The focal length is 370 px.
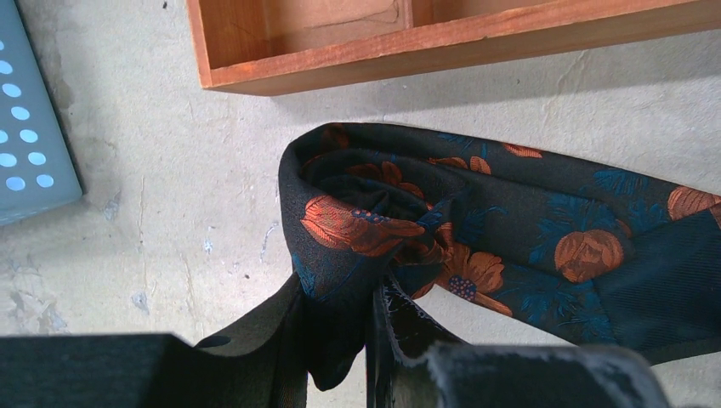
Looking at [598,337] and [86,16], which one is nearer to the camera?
[598,337]

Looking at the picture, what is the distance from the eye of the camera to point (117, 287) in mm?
269

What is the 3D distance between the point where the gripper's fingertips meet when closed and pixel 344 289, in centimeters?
4.4

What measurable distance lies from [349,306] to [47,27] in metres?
0.29

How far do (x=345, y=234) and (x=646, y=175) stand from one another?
0.401 ft

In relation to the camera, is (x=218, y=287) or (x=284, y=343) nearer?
(x=284, y=343)

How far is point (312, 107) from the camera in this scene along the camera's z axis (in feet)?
0.61

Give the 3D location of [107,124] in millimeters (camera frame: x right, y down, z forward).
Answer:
(-171, -55, 239)

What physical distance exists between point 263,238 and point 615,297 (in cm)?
17.5

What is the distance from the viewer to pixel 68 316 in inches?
11.74

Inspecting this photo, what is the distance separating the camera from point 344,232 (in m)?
0.10

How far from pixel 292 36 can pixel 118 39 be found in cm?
12.5

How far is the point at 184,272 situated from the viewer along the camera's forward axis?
0.792 feet

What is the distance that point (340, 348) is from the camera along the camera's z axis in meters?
0.11

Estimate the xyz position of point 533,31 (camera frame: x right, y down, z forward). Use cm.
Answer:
(4.9, -5.1, 10.5)

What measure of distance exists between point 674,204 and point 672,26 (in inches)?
2.44

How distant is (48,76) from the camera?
248 millimetres

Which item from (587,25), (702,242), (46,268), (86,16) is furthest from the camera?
(46,268)

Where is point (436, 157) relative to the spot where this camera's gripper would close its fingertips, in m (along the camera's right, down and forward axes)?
(0.039, -0.047, 0.014)

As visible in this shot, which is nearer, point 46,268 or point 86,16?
point 86,16

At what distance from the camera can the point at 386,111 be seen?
0.17 m

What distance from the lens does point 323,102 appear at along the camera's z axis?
0.602 ft

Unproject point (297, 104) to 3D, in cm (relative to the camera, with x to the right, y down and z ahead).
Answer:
(-3.6, -5.3, 18.9)

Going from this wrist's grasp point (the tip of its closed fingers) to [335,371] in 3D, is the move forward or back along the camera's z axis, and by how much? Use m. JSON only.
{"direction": "back", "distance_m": 0.031}

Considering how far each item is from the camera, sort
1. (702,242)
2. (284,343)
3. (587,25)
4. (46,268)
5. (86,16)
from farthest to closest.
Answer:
(46,268), (86,16), (702,242), (587,25), (284,343)

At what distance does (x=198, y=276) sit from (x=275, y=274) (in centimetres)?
6.1

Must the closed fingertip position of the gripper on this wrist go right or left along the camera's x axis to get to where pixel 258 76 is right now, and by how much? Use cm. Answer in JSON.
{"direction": "left", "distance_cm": 3.4}
